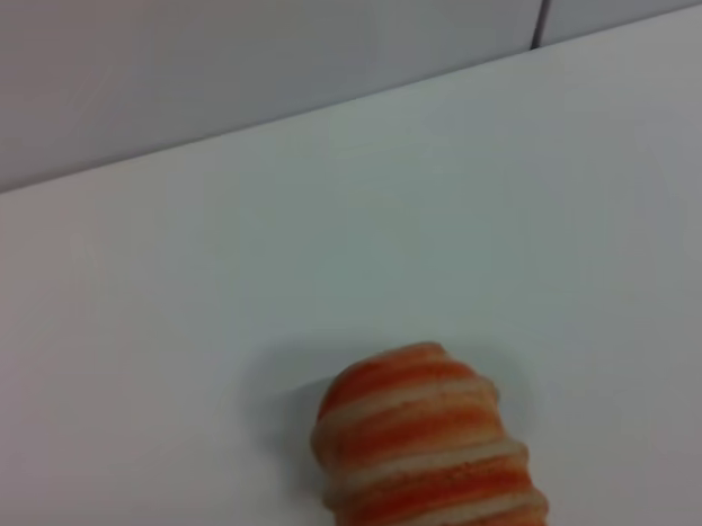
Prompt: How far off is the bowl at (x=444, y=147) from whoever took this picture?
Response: no bowl in this image

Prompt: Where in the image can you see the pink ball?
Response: no pink ball in this image

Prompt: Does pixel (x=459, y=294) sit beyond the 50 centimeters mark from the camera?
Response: no

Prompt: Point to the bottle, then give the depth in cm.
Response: can't see any bottle

